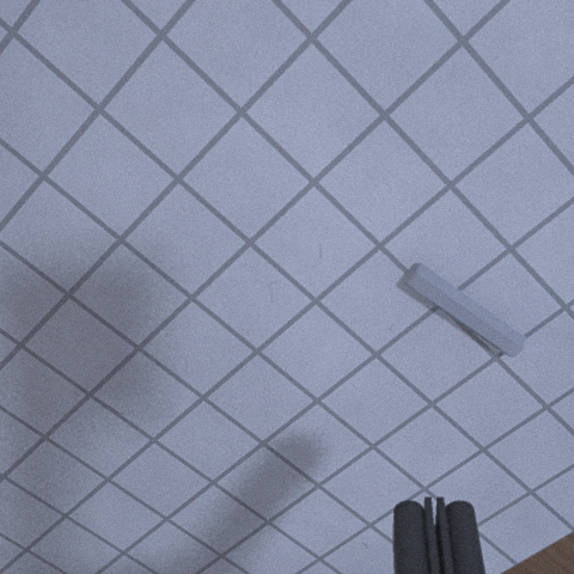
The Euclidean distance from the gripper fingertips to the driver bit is 6.2 centimeters.
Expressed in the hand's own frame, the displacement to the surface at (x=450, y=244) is 0.9 centimeters right, 1.9 centimeters up and 6.7 centimeters forward.
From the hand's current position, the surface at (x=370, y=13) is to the left.
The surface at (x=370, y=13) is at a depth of 13.6 centimeters.
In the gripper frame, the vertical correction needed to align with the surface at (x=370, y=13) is 7.1 centimeters up.
